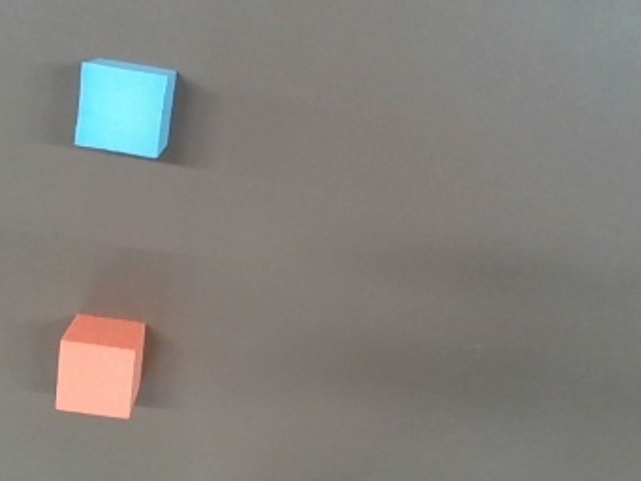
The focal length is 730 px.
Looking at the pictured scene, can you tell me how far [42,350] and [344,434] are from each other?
28.3 centimetres

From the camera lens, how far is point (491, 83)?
59.1 cm

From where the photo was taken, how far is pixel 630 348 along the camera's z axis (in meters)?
0.669

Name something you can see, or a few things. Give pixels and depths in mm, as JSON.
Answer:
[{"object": "blue block", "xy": [125, 108], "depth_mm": 508}, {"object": "orange block", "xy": [100, 365], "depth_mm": 564}]

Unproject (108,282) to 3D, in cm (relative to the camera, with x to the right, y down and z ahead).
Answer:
(-18.1, 3.6, 60.7)

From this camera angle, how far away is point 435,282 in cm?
63.4

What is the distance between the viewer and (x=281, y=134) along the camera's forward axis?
586 millimetres

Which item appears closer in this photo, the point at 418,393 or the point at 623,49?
the point at 623,49

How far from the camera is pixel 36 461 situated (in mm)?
647

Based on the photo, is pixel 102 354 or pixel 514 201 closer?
pixel 102 354

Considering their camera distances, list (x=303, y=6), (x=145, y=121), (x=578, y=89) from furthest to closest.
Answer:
(x=578, y=89)
(x=303, y=6)
(x=145, y=121)

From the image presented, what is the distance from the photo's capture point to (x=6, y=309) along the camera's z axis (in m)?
0.604

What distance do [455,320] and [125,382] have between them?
0.943ft

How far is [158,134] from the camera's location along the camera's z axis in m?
0.515

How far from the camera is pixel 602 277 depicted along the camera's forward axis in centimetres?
64.7

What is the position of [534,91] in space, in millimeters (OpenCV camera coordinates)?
(169, -118, 596)

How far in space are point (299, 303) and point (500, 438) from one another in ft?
0.765

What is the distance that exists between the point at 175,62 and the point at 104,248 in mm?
164
